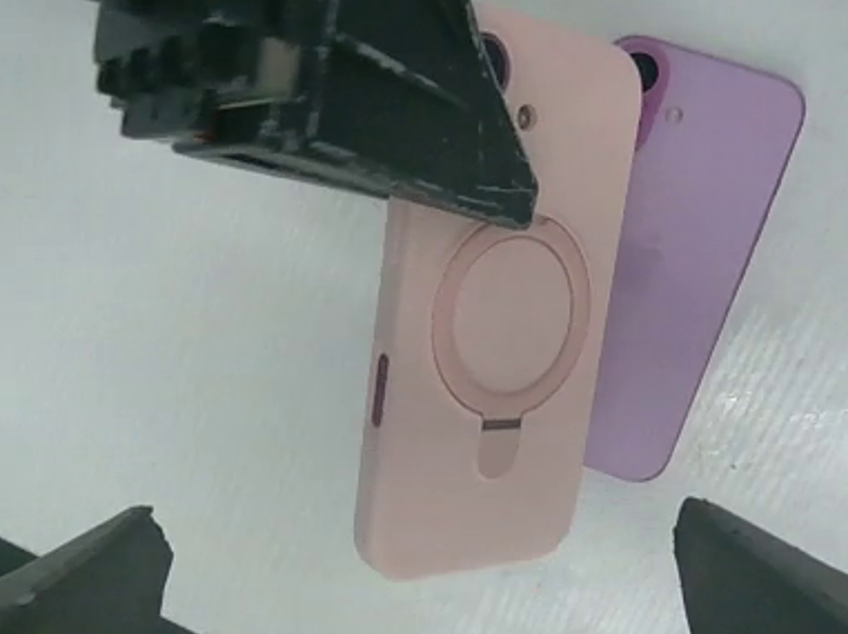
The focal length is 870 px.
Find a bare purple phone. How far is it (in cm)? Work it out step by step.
Pixel: (720, 125)
Endpoints: (684, 421), (712, 59)
Size in pixels = sqrt((712 - 684)^2 + (421 - 59)^2) = 363 px
Actual size ≈ 12.4 cm
Depth = focal length * actual size / size in pixels = 870 * 12.4 / 363 = 29.7 cm
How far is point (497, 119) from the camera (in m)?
0.206
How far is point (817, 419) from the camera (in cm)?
30.5
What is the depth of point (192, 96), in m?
0.160
